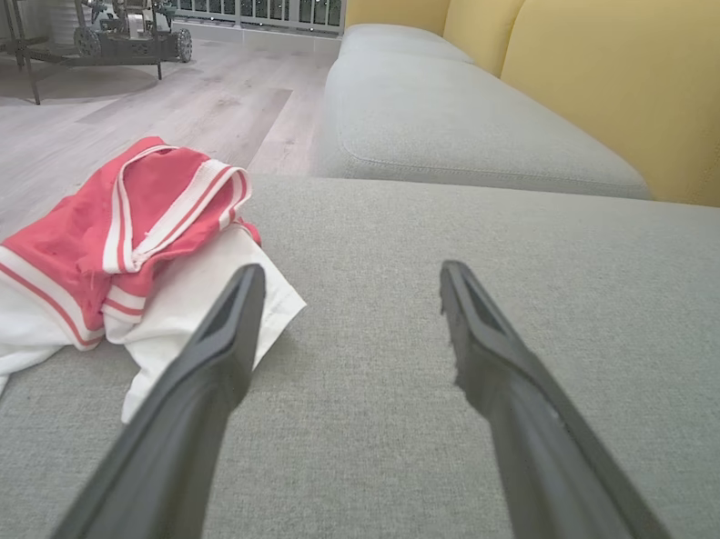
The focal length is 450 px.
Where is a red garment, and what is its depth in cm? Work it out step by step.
Pixel: (161, 198)
Opposite edges: (38, 298), (235, 167)
Span in the image = √((235 - 38)² + (298 - 167)²) = 237 px
Actual span ≈ 14.2 cm
Depth = focal length × actual span / span in the image = 450 × 14.2 / 237 = 27.0 cm
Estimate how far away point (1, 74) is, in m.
2.223
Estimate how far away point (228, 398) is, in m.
0.081
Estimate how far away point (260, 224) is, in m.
0.402
